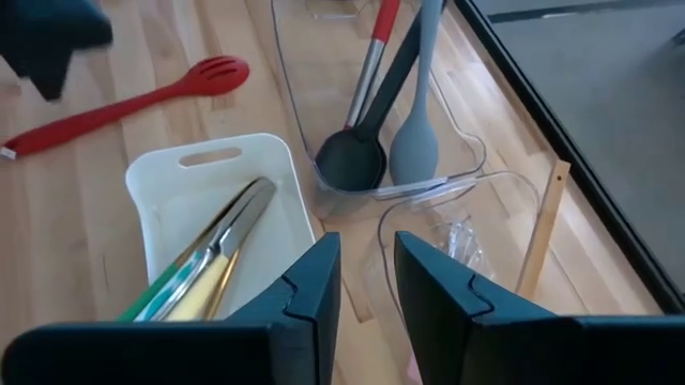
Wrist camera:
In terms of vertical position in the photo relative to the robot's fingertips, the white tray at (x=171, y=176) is further up.
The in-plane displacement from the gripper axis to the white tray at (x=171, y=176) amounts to 17 centimetres to the left and 5 centimetres down.
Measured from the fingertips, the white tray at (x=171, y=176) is 27 centimetres away.
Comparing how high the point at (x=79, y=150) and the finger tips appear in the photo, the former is higher.
